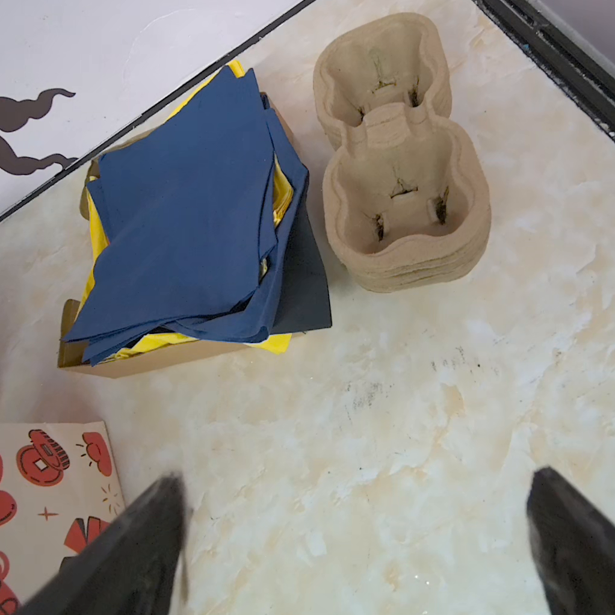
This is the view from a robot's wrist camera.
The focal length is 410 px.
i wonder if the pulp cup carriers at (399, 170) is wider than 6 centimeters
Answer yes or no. Yes
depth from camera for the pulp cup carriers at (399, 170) 30.5 centimeters from the camera.
